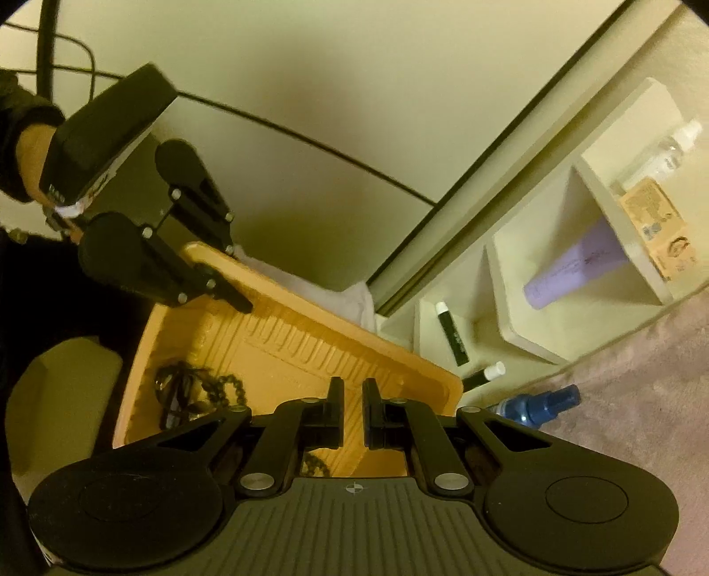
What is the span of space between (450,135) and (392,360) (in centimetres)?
37.1

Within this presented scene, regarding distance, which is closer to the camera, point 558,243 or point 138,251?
point 138,251

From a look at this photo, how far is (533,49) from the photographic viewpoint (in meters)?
0.298

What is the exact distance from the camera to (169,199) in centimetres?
19.6

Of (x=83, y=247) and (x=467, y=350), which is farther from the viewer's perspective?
(x=467, y=350)

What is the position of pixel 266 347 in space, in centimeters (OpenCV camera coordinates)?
(-8.2, 3.9, 30.6)

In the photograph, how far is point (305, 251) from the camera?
70.4 centimetres

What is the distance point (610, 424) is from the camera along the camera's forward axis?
7.69 inches

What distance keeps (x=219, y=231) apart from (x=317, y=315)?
0.337 feet

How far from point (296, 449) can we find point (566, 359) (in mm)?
304

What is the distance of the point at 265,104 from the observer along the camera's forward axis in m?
0.445

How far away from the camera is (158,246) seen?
185 mm

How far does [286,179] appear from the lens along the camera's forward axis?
21.96 inches

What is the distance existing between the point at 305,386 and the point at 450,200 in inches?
15.93

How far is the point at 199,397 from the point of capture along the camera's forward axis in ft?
0.966

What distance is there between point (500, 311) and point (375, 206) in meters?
0.371

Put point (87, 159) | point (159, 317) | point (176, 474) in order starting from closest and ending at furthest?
point (176, 474), point (87, 159), point (159, 317)

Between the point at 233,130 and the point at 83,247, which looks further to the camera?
the point at 233,130

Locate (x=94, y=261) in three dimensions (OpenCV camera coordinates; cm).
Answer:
(-14.9, -2.6, 14.6)

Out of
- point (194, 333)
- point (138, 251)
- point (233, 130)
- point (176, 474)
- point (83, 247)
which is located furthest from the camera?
point (233, 130)

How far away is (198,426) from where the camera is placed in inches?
2.94

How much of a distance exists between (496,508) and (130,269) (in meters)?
0.210

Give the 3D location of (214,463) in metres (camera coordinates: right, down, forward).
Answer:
(-0.029, 0.033, 0.060)
